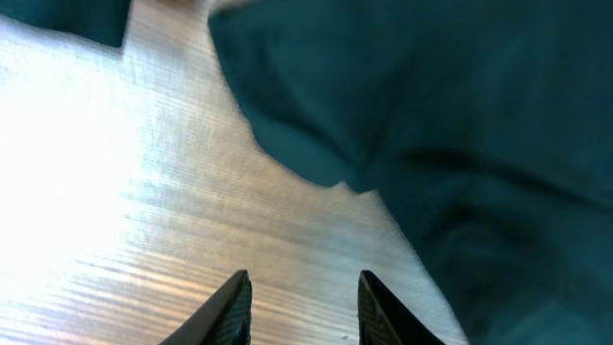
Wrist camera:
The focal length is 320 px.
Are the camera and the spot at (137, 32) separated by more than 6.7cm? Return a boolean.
True

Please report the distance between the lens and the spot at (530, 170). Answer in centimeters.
Approximately 20cm.

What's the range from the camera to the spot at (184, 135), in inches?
Its depth is about 6in.

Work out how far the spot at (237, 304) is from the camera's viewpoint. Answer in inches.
The depth is 3in.

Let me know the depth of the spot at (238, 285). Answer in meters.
Looks like 0.08m.

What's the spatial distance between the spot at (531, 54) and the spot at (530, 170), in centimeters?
It's about 7cm.

